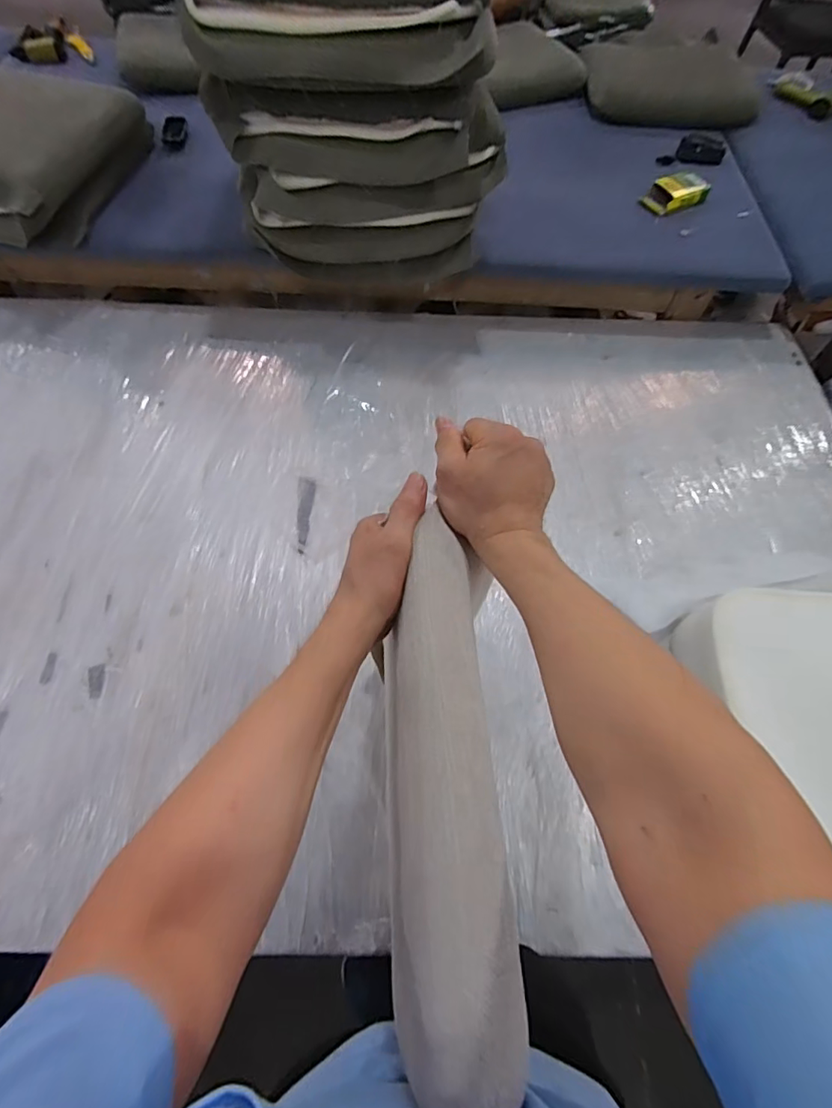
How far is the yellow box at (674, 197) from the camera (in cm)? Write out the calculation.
Opposite edges: (640, 205), (707, 183)
Physical size ≈ 16.1 cm
Size in pixels = √((707 − 640)² + (205 − 183)²) = 71 px
Focal length ≈ 510 px
Distance from the camera = focal length × physical size / size in pixels = 510 × 16.1 / 71 = 115.6 cm
